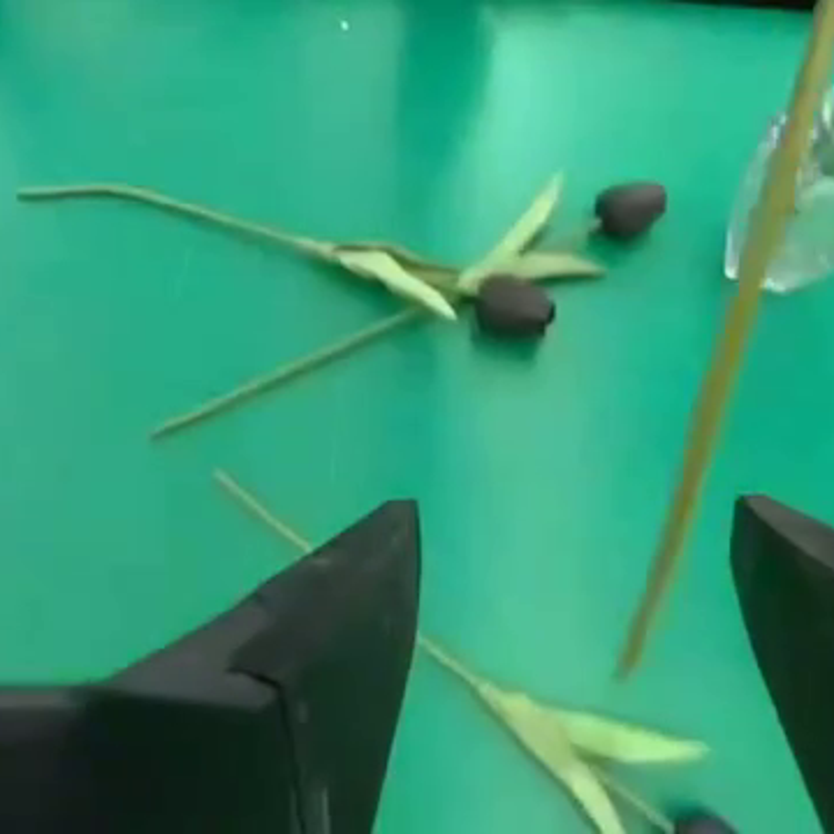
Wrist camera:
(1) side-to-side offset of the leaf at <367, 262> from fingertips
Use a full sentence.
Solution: Laterally, the leaf at <367, 262> lies away from the gripper tips by 9.1 centimeters left.
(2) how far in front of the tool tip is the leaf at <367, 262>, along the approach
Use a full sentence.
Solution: Depth-wise, along the approach, the leaf at <367, 262> lies in front of the fingers by 37.4 centimeters.
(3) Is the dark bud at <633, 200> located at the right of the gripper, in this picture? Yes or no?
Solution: yes
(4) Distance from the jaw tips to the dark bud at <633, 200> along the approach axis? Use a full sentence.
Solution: Depth-wise, along the approach, the dark bud at <633, 200> lies in front of the fingers by 41.2 centimeters.
